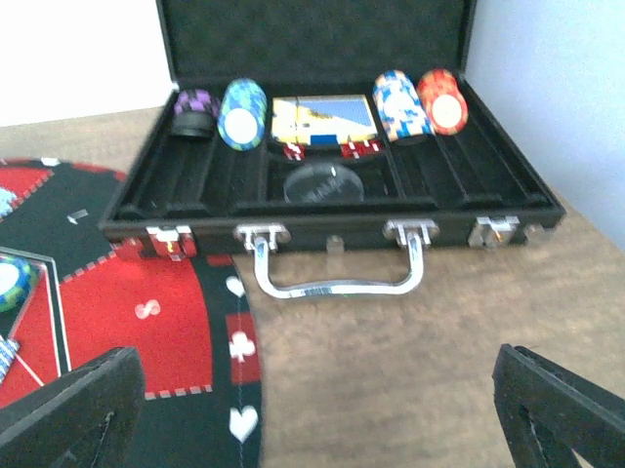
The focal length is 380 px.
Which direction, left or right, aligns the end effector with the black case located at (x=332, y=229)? right
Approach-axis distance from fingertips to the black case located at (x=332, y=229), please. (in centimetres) 14.9 cm
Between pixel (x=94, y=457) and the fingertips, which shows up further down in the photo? pixel (x=94, y=457)
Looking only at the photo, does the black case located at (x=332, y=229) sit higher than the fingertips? yes
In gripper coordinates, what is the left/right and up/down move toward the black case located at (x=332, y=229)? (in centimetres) 1.0 cm right, then 2.8 cm down
